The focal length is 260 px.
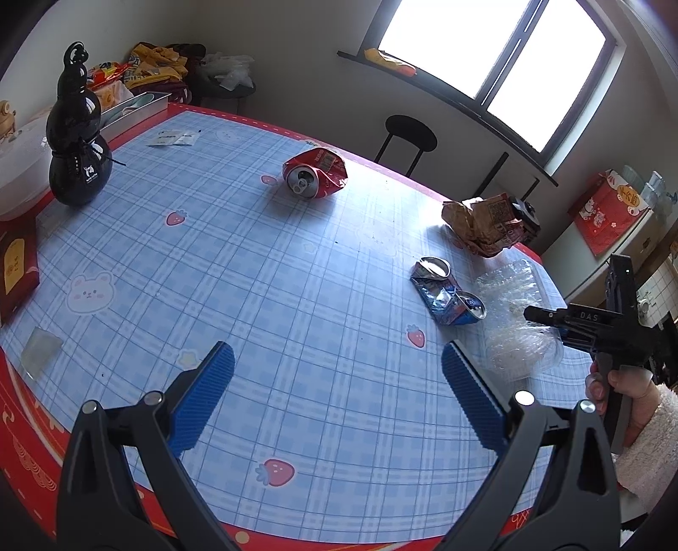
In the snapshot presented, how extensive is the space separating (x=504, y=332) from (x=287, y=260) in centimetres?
30.2

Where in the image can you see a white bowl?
(17, 170)

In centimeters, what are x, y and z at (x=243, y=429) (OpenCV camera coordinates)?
(-7.6, 12.4, 16.8)

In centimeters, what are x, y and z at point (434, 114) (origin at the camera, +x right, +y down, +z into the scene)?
(46.6, -77.6, 105.8)

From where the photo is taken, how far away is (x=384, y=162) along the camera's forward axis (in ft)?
4.224

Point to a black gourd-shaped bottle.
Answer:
[79,148]

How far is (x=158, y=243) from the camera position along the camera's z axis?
240 millimetres

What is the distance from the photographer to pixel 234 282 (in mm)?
250

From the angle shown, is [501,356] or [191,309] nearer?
[191,309]

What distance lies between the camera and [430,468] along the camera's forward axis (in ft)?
0.621

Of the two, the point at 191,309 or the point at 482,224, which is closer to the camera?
the point at 191,309

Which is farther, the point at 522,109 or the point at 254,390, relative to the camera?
the point at 522,109

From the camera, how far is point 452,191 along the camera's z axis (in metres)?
1.403

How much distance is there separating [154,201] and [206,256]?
0.412 ft

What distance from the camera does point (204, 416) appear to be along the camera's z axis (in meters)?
0.074

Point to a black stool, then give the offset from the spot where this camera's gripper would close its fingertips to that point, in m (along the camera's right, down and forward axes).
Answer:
(409, 136), offset (0.306, -0.629, 0.874)

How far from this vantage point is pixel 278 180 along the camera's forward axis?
0.383 metres

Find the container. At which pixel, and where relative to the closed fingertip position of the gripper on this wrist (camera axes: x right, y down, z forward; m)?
(517,335), offset (0.238, 0.050, 0.152)

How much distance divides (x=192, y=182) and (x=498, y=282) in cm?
49.3

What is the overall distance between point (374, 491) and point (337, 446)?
0.057 metres

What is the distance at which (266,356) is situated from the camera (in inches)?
8.49
